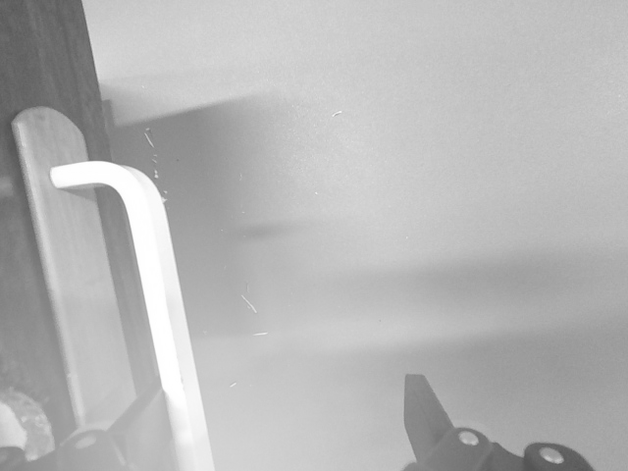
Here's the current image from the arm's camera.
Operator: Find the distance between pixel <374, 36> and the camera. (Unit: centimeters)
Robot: 24.6 cm
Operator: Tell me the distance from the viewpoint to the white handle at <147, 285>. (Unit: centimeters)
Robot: 12.5 cm
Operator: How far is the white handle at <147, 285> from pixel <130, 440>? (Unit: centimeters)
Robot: 4.7 cm
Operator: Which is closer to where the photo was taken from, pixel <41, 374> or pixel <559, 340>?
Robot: pixel <41, 374>
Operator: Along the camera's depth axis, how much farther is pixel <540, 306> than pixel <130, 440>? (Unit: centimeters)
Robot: 13.5 cm
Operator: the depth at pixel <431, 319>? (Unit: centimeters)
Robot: 26.2 cm
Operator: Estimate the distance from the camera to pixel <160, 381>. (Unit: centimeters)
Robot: 13.7 cm
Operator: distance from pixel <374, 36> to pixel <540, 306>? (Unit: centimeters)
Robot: 20.8 cm
